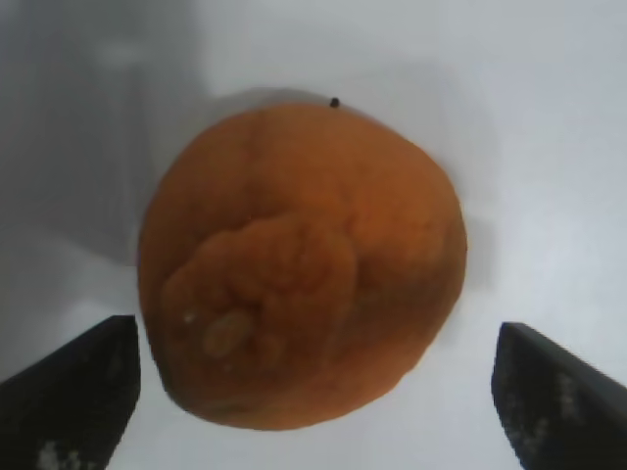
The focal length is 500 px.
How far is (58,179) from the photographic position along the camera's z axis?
0.142m

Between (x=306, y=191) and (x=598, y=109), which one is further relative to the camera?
(x=598, y=109)

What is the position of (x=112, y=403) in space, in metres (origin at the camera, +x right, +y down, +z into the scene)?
(-0.043, 0.038, 0.106)

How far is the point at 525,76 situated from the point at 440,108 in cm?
2.4

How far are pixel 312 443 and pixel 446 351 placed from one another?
55 millimetres

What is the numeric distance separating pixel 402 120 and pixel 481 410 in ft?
0.311

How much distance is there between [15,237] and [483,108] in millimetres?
138

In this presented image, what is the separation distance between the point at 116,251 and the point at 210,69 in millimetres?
60

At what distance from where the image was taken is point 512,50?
13.1 centimetres

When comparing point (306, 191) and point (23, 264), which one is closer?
point (306, 191)

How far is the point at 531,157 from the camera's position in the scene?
0.141 meters

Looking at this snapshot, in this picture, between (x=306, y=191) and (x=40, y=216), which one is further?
(x=40, y=216)

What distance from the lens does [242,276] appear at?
94mm

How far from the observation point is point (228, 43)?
13.0 centimetres

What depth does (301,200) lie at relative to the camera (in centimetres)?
10.0

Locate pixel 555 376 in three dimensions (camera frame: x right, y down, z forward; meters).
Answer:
(0.045, 0.029, 0.095)

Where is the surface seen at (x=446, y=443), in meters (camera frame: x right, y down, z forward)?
(0.041, 0.071, 0.163)

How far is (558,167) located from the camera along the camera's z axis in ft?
0.468

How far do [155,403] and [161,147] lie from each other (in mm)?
84

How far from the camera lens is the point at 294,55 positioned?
0.130m

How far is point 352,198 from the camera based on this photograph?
0.341 ft
